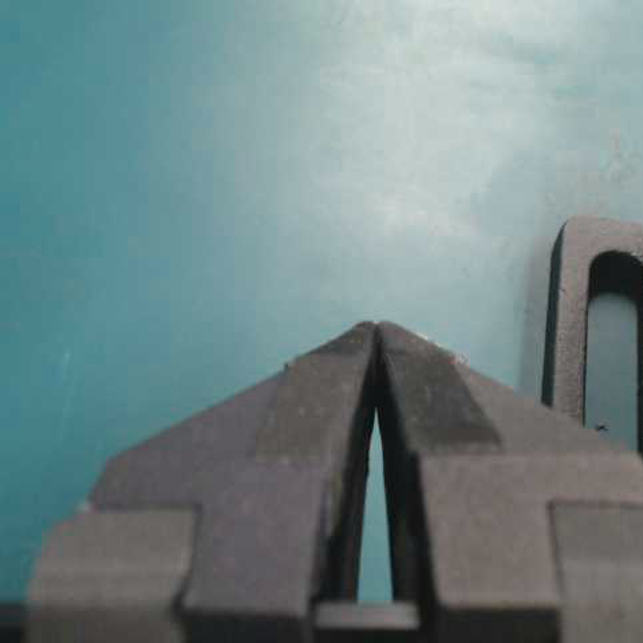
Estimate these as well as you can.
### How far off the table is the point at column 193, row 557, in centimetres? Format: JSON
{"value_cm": 13.5}

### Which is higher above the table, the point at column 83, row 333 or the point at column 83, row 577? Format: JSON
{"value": "point at column 83, row 577"}

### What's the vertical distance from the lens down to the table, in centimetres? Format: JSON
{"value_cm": 19.4}

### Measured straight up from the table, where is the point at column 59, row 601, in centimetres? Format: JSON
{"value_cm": 13.5}

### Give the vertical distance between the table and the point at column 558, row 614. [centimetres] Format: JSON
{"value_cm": 13.8}

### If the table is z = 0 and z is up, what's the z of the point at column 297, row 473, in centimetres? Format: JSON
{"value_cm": 13.1}

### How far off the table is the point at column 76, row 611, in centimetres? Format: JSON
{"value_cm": 13.5}

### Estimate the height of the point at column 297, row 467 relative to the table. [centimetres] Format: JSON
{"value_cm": 13.0}

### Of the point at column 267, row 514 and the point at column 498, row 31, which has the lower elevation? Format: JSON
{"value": "point at column 498, row 31"}

